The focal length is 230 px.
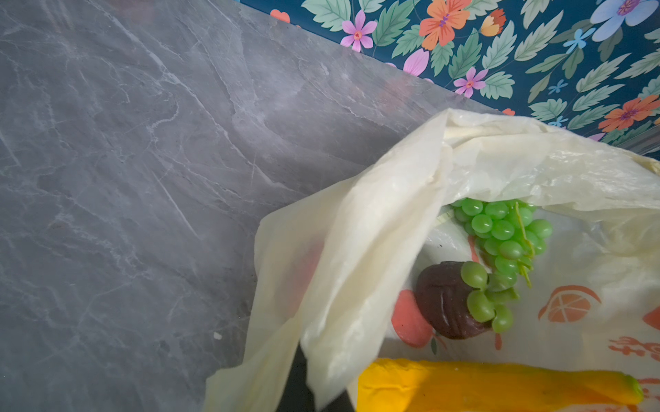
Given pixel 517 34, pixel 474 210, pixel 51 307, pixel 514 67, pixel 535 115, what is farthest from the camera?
pixel 535 115

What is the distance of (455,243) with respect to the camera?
0.875ft

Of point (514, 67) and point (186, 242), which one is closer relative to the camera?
point (186, 242)

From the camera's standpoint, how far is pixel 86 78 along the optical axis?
0.686 ft

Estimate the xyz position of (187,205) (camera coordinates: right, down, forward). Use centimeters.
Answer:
(-10.6, -0.1, 18.7)

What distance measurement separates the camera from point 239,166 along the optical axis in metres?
0.218

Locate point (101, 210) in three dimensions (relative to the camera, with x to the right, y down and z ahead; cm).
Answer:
(-15.7, 0.3, 16.7)

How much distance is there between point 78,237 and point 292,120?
0.676 ft

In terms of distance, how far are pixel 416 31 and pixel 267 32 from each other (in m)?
0.248

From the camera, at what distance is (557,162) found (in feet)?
0.577

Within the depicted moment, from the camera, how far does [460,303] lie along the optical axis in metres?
0.188

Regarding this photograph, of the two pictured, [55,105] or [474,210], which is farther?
[474,210]

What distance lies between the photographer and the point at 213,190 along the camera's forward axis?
20.0 centimetres

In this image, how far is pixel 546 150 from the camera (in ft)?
0.562

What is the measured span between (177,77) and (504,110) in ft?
2.003

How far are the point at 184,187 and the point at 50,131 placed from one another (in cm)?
10.6

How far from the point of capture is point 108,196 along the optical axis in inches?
6.78

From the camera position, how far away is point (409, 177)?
0.088 metres

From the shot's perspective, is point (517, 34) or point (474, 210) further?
point (517, 34)

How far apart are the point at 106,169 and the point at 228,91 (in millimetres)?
136

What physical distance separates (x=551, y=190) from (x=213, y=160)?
29.5 centimetres

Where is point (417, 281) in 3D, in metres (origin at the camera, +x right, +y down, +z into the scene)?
(0.096, 0.068, 0.224)

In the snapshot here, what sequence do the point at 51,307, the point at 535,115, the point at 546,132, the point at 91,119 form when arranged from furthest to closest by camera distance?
1. the point at 535,115
2. the point at 91,119
3. the point at 546,132
4. the point at 51,307
